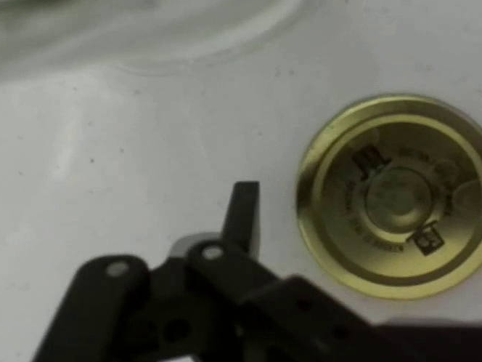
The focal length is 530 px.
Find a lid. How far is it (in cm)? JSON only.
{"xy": [400, 257], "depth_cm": 17.2}
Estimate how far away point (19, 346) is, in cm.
19.0
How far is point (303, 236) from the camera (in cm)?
17.3
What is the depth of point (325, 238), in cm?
17.2
